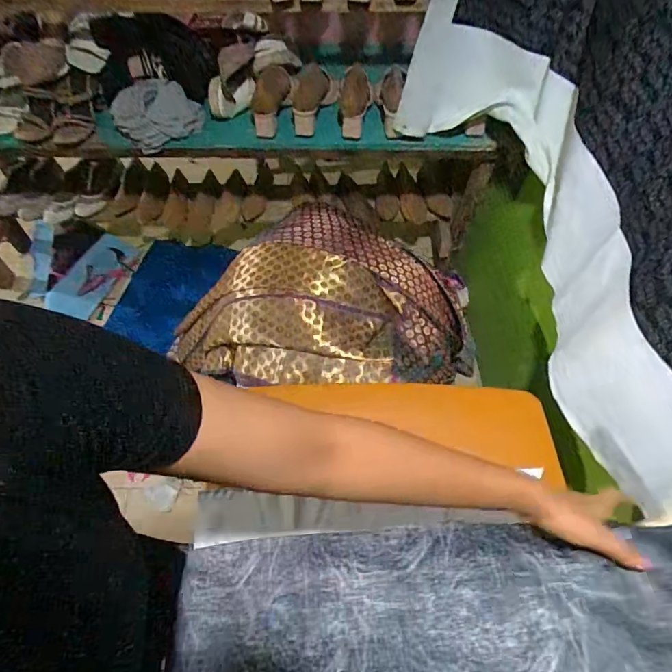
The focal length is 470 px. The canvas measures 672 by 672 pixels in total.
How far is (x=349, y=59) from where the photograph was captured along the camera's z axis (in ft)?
4.289

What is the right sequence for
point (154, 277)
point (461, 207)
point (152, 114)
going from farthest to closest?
point (154, 277) > point (461, 207) > point (152, 114)

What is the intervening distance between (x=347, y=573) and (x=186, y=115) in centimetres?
109.3

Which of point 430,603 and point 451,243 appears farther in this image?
point 451,243

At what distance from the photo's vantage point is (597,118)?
822 millimetres

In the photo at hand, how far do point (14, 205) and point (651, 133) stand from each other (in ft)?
5.830

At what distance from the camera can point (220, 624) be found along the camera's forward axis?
52.0 cm

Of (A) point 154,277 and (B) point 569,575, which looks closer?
(B) point 569,575

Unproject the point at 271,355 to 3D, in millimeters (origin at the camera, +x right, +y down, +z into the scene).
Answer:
(-125, 38, 904)

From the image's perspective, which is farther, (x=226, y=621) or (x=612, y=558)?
(x=226, y=621)

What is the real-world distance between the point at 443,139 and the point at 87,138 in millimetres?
897

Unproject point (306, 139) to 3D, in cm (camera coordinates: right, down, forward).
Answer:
(-7.5, -49.2, 117.0)

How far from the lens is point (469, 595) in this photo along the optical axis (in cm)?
44.7

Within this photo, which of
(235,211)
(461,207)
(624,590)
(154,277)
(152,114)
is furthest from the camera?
(154,277)

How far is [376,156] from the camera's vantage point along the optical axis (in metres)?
1.632

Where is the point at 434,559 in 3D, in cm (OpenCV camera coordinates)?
(10.2, 23.0, 48.0)

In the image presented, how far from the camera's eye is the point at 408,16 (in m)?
1.062

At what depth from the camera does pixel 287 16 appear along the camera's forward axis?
1134 millimetres

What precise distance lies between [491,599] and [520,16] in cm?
106.0

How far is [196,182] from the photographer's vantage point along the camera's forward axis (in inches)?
66.81

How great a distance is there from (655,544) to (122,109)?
1.330 m

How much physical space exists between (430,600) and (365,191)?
1.373 m

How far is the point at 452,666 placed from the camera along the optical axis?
0.423 meters
